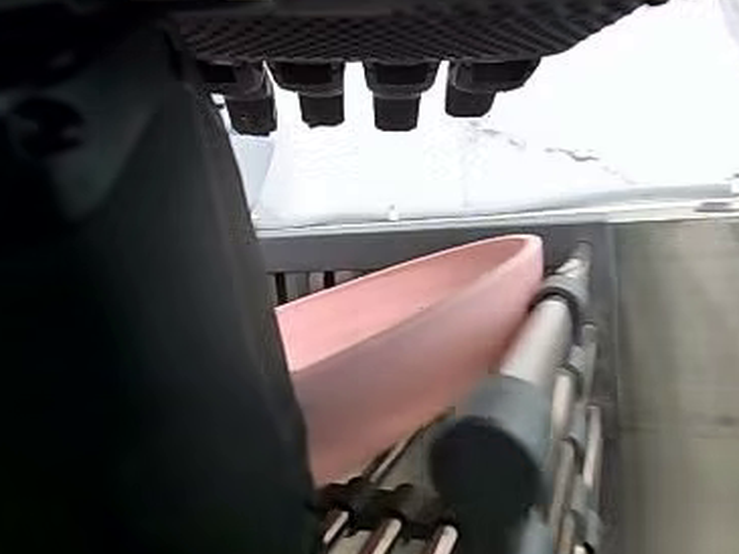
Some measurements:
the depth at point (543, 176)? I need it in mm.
Approximately 388 mm.
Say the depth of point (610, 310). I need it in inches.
Approximately 8.6 in.
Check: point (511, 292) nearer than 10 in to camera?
Yes.
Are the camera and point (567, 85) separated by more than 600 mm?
No.
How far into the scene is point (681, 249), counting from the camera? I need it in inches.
Approximately 8.4 in.
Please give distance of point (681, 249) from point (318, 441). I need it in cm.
Approximately 17.0 cm.
